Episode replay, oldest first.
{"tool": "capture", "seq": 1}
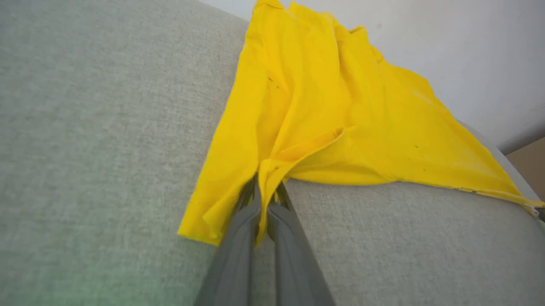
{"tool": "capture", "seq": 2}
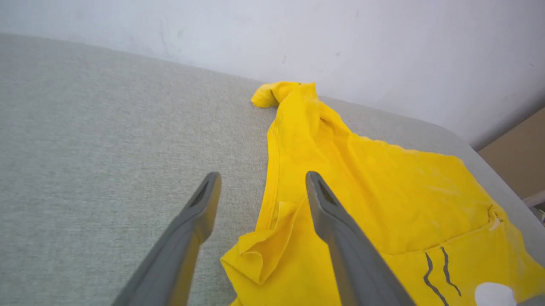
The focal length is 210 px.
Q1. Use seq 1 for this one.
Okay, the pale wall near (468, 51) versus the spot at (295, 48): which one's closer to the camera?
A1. The spot at (295, 48), I think.

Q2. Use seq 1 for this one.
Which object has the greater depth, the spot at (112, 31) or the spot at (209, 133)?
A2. The spot at (112, 31), it's more distant.

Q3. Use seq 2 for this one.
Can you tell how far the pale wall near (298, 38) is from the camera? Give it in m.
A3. Approximately 0.470 meters.

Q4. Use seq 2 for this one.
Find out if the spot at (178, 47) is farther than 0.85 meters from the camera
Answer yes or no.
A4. No

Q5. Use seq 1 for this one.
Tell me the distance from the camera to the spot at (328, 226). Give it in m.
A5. The camera is 0.109 meters from the spot at (328, 226).

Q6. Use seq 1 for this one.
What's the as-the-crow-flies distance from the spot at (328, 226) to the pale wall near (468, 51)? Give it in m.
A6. I'd say 0.640 meters.

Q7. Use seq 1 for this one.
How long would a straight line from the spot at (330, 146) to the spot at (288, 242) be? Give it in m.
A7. The distance is about 0.075 meters.

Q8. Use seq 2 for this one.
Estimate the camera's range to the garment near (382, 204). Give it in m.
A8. 0.233 meters from the camera.

